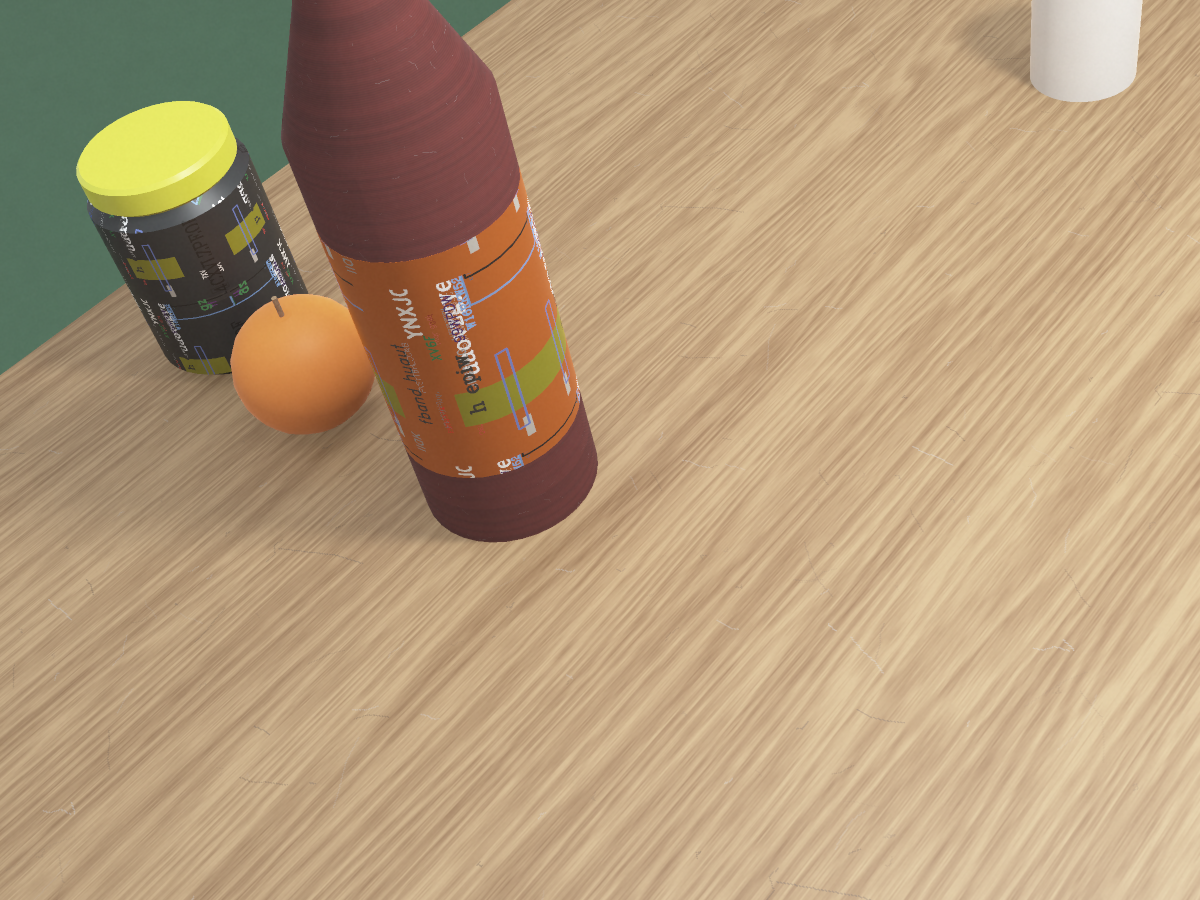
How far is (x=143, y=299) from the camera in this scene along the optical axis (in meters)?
0.684

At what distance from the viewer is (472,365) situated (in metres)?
0.537

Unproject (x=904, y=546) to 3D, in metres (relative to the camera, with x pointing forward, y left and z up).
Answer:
(0.567, -0.118, -0.037)

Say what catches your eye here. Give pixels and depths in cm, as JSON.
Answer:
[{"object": "jar", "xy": [187, 228], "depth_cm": 64.9}]

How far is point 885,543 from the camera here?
1.869 ft

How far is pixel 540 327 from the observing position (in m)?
0.550

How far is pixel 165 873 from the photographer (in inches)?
20.77

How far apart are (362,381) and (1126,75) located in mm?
409

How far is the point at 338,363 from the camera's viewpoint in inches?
25.14

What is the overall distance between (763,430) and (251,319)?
0.757 feet

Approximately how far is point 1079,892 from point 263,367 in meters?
0.385

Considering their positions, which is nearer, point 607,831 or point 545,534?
point 607,831

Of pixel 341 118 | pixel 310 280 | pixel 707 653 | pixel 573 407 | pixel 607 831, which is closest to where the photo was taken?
pixel 341 118

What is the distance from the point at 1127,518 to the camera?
557mm

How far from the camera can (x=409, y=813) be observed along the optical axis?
0.526m

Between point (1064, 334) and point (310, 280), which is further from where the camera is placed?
point (310, 280)

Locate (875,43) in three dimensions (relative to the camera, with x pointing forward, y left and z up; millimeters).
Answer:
(810, -152, 224)

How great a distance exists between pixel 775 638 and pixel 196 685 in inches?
9.07
